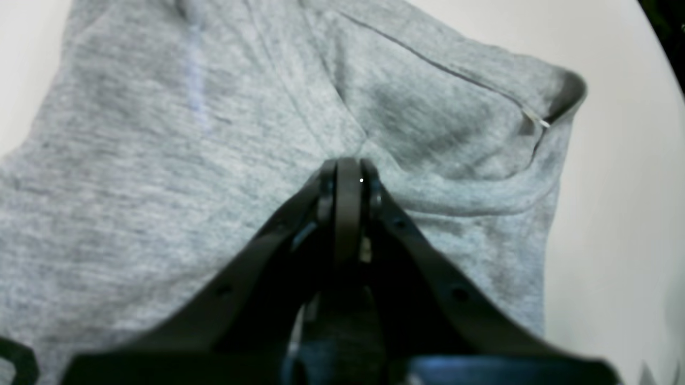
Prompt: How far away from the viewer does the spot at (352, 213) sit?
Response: Somewhere near 9.7 centimeters.

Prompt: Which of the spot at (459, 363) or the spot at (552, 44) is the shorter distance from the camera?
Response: I'd say the spot at (459, 363).

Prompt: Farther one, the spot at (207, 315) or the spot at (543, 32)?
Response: That would be the spot at (543, 32).

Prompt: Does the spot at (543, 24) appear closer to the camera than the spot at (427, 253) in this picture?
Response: No.

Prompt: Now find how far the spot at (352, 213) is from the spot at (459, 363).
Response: Looks like 6.1 centimeters.

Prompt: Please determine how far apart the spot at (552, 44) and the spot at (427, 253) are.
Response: The distance is about 22.0 centimeters.

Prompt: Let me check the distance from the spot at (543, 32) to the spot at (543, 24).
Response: I'd say 0.8 centimeters.

